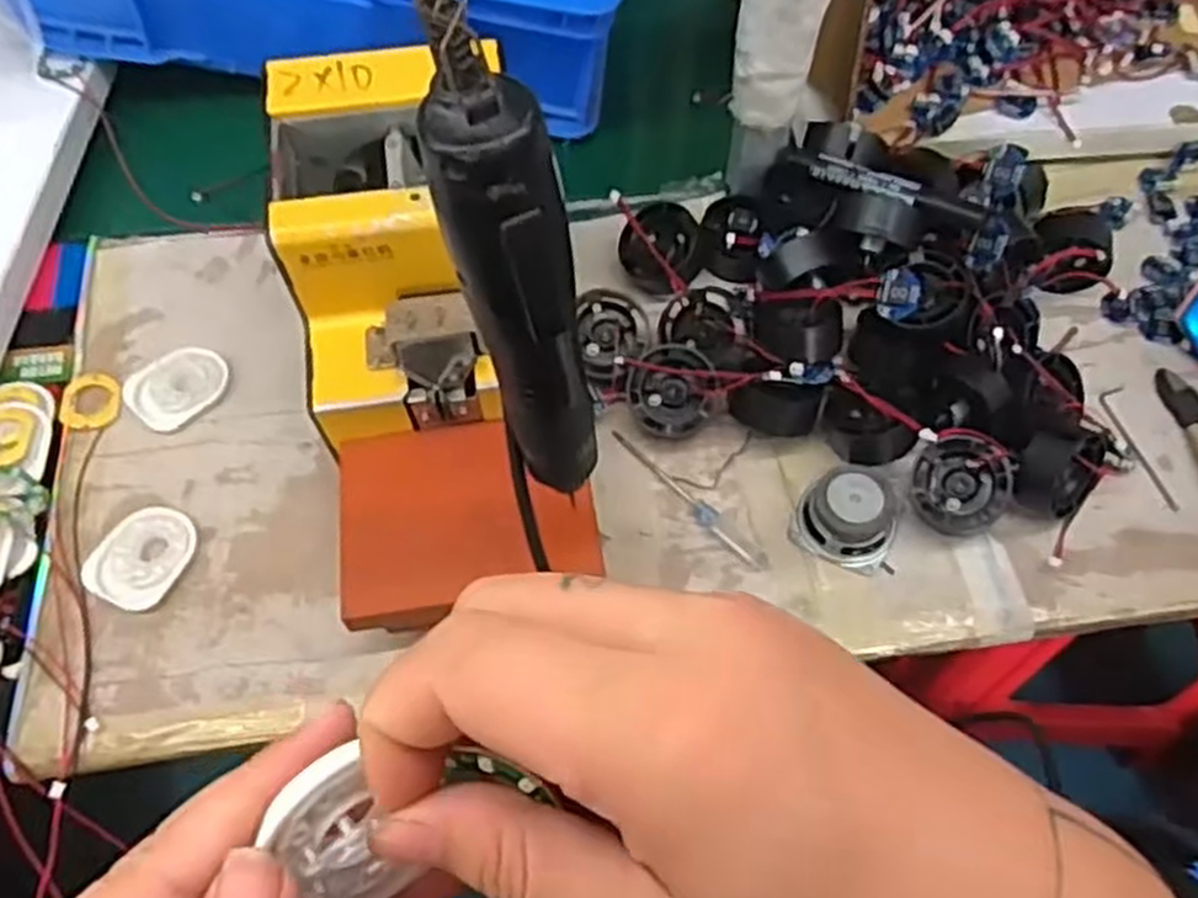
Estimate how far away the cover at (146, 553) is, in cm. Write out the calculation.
Opposite edges: (180, 510), (106, 604)
Actual size ≈ 6.5 cm
Size in the image = √((180 − 106)² + (604 − 510)²) = 120 px
Focal length ≈ 950 px
Depth = focal length × actual size / size in the image = 950 × 6.5 / 120 = 51.5 cm
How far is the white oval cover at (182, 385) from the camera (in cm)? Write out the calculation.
Opposite edges: (134, 417), (221, 356)
Actual size ≈ 6.5 cm
Size in the image = √((221 − 134)² + (417 − 356)²) = 106 px
Depth = focal length × actual size / size in the image = 950 × 6.5 / 106 = 58.3 cm
